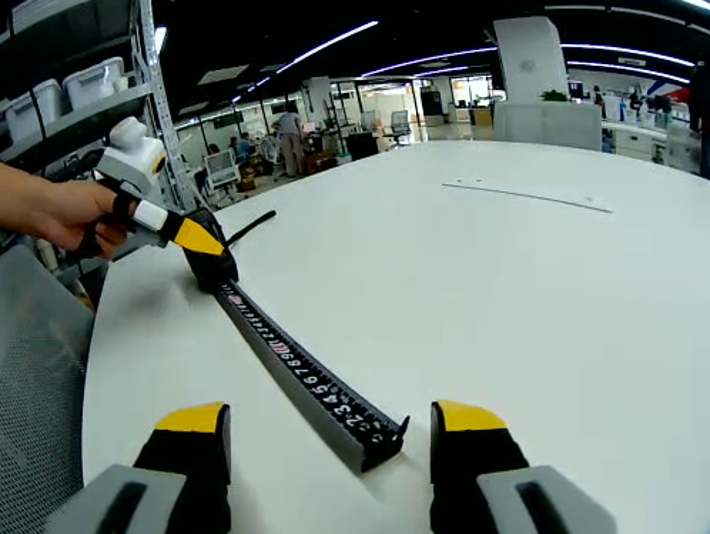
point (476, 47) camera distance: 423.7 centimeters
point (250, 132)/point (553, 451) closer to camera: point (553, 451)
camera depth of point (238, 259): 37.3 centimeters
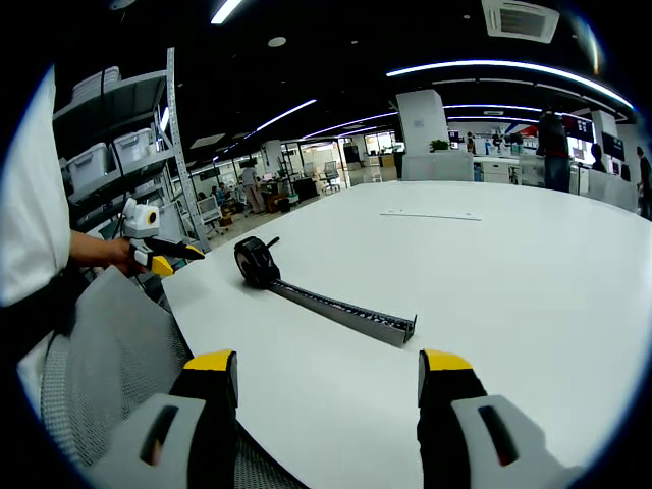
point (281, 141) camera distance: 506.8 centimeters
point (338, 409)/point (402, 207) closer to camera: point (338, 409)
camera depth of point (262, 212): 501.8 centimeters
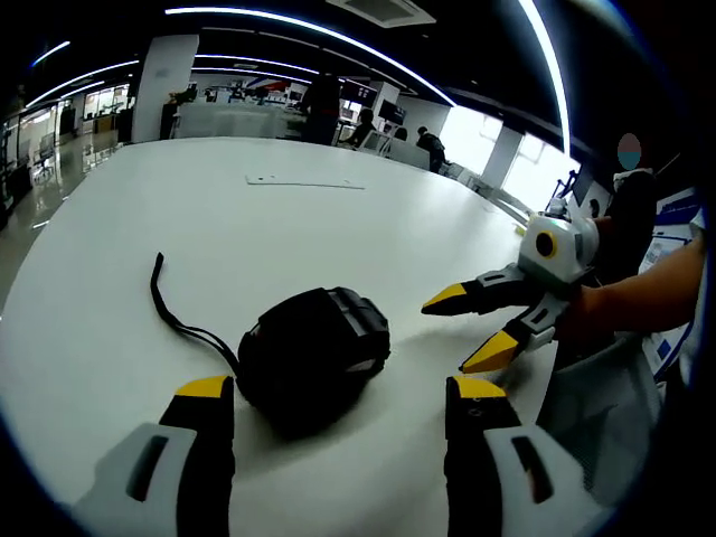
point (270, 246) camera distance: 27.4 centimeters
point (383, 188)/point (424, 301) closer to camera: point (424, 301)
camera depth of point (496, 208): 140.5 centimeters
